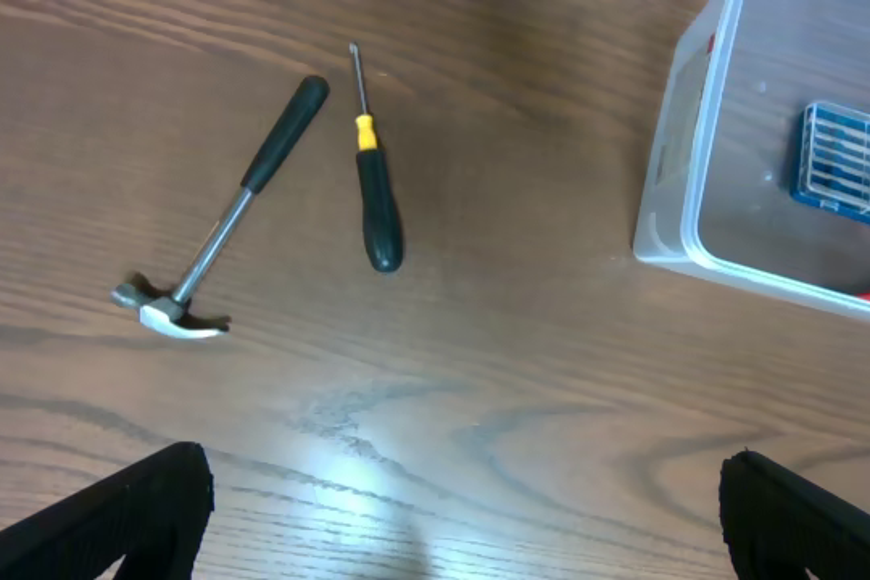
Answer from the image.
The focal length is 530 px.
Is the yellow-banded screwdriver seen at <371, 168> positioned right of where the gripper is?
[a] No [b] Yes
a
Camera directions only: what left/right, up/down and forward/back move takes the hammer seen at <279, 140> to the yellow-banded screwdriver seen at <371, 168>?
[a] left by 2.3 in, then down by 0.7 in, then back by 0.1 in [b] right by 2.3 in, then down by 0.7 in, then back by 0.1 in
b
